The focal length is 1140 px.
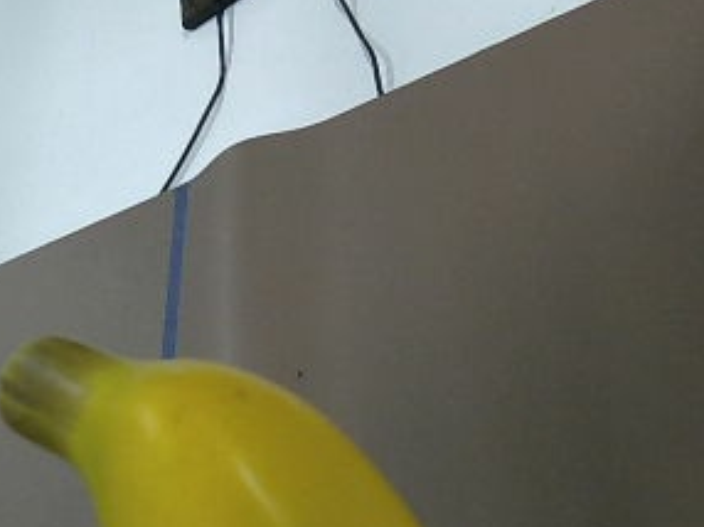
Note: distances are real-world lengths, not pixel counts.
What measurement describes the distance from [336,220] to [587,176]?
0.444ft

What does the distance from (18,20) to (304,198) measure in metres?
0.652

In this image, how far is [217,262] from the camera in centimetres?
61.8

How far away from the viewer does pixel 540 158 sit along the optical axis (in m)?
0.527

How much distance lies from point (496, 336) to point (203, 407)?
13.96 inches

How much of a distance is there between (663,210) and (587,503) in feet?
0.415

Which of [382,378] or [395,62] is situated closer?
[382,378]

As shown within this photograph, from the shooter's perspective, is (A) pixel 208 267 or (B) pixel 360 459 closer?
(B) pixel 360 459

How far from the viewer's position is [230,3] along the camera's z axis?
36.51 inches

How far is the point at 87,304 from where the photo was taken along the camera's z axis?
669 millimetres

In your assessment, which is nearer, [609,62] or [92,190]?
[609,62]

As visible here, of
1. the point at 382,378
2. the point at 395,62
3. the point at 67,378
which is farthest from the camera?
the point at 395,62

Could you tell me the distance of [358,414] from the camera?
20.35 inches

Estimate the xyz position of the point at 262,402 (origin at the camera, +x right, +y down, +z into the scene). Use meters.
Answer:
(-0.012, 0.019, 0.153)

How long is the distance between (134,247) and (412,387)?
235 millimetres

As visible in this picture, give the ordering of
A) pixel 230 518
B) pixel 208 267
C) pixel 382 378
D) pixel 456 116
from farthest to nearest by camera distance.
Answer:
pixel 208 267
pixel 456 116
pixel 382 378
pixel 230 518

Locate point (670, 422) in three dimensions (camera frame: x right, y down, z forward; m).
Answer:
(0.119, 0.060, 0.434)

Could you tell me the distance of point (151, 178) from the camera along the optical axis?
88.1cm

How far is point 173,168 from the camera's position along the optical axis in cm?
86.9

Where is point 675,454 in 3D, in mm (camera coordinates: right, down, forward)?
(119, 70, 426)

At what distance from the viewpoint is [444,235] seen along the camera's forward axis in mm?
538

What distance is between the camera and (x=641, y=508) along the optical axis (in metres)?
0.424

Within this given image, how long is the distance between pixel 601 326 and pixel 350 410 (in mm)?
122
